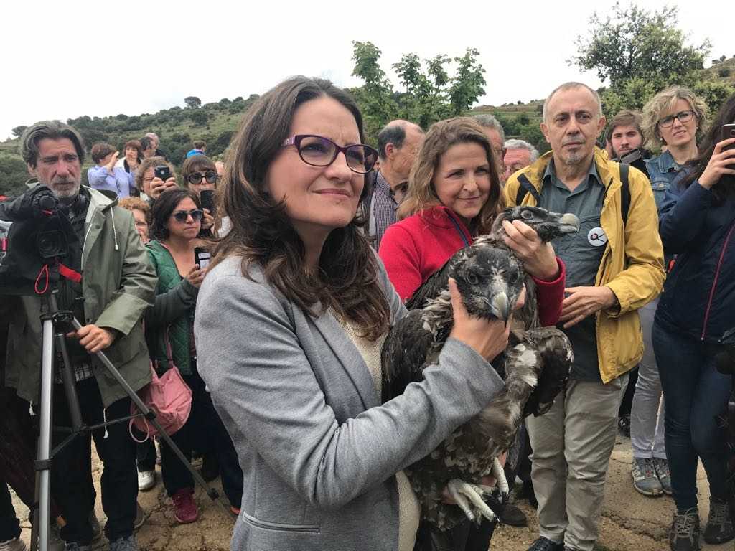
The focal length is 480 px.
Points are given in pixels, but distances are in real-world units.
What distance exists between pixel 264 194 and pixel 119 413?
329cm

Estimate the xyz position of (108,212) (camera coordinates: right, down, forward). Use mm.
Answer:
(-2178, -529, 4055)

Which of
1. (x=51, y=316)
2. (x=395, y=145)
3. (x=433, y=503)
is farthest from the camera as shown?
(x=395, y=145)

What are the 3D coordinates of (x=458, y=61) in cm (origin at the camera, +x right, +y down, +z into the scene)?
(260, -614, 1380)

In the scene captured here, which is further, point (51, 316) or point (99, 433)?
point (99, 433)

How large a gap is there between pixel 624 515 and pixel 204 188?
586 cm

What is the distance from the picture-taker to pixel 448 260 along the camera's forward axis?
2.74 m

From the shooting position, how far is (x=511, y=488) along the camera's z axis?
3.21 metres

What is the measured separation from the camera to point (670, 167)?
511 centimetres

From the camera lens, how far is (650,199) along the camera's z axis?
3496 mm

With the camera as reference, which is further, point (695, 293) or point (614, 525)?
point (614, 525)

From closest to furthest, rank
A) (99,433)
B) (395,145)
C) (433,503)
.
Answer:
(433,503), (99,433), (395,145)

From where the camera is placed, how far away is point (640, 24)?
37312mm

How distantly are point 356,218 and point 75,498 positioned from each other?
3679 mm

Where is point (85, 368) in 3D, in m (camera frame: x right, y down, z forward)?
(-2.30, 0.76, 3.92)

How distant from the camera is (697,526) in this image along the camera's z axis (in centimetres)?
385

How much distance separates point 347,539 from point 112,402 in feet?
10.0

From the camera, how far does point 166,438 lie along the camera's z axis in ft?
12.3

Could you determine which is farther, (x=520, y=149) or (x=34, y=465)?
(x=520, y=149)

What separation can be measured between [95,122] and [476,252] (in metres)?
77.3

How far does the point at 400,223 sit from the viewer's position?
3.18 meters

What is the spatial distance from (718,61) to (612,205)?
74663 mm

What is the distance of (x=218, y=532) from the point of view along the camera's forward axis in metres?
4.49
